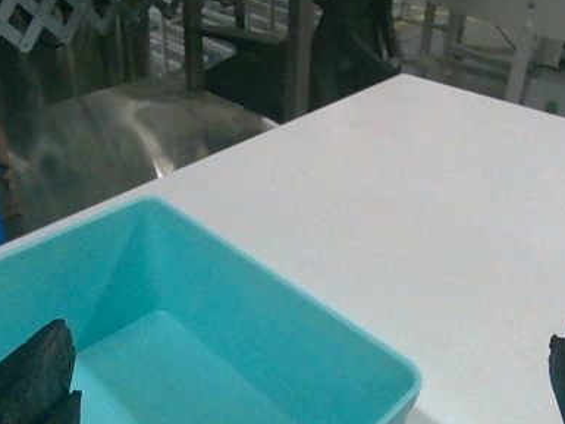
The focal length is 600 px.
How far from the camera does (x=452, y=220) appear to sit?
606 millimetres

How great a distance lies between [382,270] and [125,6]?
1340 millimetres

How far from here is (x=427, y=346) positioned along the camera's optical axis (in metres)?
0.449

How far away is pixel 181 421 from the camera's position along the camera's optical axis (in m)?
0.380

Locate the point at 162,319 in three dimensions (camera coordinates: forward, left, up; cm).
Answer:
(45.5, 9.2, -8.2)

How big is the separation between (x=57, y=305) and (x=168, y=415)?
0.344ft

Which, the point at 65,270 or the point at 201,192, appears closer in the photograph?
the point at 65,270

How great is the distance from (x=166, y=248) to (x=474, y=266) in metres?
0.283

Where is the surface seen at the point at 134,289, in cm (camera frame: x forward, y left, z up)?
(44.2, 11.0, -5.8)

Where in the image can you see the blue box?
(270, 327)

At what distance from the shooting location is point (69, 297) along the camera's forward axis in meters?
0.404

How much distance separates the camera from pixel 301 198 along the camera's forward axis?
0.636 metres

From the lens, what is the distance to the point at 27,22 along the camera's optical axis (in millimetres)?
1445

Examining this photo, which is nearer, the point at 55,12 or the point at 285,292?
the point at 285,292

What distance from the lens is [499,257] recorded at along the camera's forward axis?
1.822 feet

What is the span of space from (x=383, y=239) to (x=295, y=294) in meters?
0.257

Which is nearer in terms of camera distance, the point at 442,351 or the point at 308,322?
the point at 308,322

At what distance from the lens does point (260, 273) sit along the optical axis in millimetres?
354
